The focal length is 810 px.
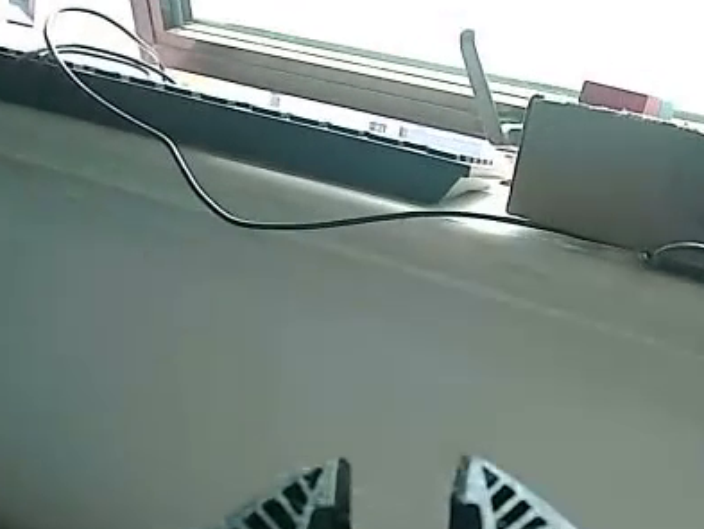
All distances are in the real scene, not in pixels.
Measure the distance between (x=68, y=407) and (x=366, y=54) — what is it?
0.450m

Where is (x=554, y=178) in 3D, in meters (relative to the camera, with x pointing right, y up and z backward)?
(0.084, 0.036, -0.333)

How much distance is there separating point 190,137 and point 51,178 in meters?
0.109

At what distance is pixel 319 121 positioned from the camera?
15.44 inches

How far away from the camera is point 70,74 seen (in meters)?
0.417

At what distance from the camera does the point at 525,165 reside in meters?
0.338

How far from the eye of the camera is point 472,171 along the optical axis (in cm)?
37.2

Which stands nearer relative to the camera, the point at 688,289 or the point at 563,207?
the point at 688,289

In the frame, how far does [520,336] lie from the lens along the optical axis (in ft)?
1.191

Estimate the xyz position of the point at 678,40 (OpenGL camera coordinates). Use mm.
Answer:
(267, 183, -663)

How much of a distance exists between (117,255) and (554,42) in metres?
0.439

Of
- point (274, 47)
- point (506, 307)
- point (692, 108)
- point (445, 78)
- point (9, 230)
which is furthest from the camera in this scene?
point (274, 47)

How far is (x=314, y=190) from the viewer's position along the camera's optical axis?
374 mm

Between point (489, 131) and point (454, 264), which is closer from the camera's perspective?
point (454, 264)

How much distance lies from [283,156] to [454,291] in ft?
0.338

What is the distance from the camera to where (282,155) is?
39.0 centimetres

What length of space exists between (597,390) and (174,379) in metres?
0.232

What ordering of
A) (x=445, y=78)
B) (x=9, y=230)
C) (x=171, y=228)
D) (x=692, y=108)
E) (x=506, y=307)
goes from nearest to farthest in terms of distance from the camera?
(x=506, y=307), (x=171, y=228), (x=9, y=230), (x=692, y=108), (x=445, y=78)

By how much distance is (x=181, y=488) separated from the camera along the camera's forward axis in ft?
1.513

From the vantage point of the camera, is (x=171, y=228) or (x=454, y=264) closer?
(x=454, y=264)

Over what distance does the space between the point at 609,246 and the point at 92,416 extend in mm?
317

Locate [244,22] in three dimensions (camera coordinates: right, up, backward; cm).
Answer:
(-10.7, 24.3, -84.7)

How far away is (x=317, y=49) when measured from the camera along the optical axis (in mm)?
809
